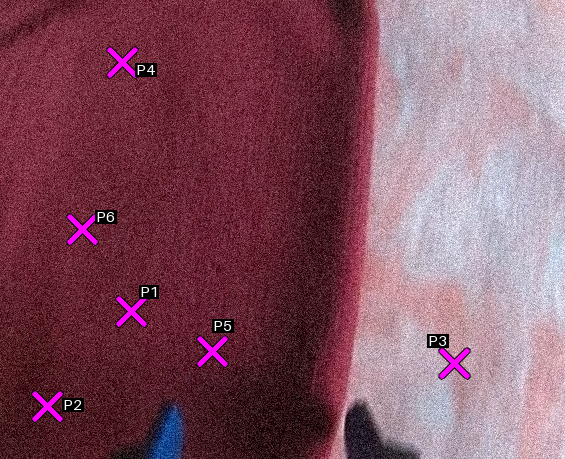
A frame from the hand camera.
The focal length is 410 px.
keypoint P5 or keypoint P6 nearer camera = keypoint P5
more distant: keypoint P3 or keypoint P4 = keypoint P4
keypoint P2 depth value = 0.166 meters
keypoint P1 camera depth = 0.173 meters
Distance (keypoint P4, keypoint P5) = 0.194 meters
